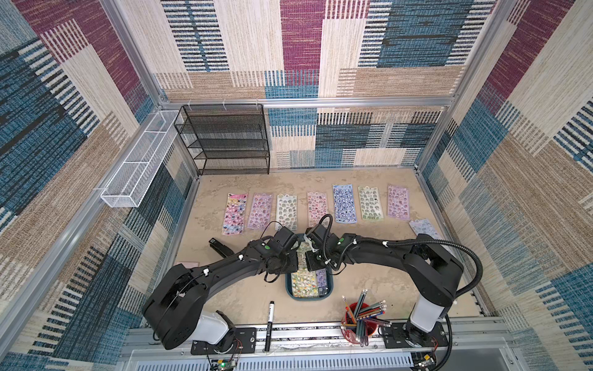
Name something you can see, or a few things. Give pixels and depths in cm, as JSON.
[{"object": "white wire mesh basket", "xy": [130, 184], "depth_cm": 72.1}, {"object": "red pencil cup", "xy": [358, 323], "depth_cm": 71.6}, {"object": "black wire shelf rack", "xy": [221, 139], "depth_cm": 111.8}, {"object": "aluminium base rail", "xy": [310, 348], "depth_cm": 74.0}]
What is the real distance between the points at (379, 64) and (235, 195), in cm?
81.5
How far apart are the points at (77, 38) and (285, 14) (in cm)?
56.8
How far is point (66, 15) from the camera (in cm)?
57.9
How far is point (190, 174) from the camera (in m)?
1.231
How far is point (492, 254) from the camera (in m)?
0.815
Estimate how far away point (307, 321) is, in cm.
79.4
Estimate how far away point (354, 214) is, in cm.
104.3
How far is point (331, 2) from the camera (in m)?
0.710
